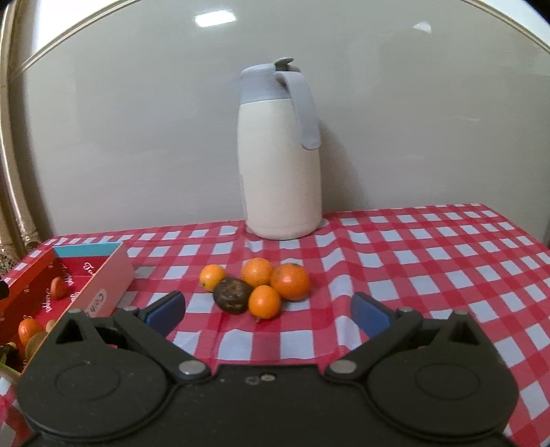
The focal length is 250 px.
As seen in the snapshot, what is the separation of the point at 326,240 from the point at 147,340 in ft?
1.098

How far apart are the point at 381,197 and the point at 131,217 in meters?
0.560

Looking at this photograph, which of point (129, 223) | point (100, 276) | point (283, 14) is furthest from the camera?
point (129, 223)

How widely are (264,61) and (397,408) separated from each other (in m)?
0.504

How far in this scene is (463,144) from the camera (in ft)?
1.386

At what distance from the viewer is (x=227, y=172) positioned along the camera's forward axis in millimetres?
494

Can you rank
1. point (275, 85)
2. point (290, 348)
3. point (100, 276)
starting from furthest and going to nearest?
point (275, 85) → point (100, 276) → point (290, 348)

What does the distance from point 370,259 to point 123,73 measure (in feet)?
1.925

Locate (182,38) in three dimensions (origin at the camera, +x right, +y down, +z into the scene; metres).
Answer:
(-0.168, -0.384, 0.376)

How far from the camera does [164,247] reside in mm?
411

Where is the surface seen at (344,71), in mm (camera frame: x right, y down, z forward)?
(145, -303, 393)

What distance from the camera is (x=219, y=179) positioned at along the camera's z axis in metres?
0.500

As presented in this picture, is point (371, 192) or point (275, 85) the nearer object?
point (275, 85)

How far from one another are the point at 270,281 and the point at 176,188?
1.116ft

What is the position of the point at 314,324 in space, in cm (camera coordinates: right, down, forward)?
(4.6, 8.7, 23.3)

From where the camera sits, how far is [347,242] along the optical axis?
0.350 m

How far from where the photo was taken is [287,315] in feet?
0.814

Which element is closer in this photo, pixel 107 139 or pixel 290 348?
pixel 290 348

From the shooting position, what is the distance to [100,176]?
1.655 feet

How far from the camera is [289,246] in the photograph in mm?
374

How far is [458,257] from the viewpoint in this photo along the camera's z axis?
0.289m

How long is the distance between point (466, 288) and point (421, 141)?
0.336 meters

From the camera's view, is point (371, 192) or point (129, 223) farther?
point (129, 223)
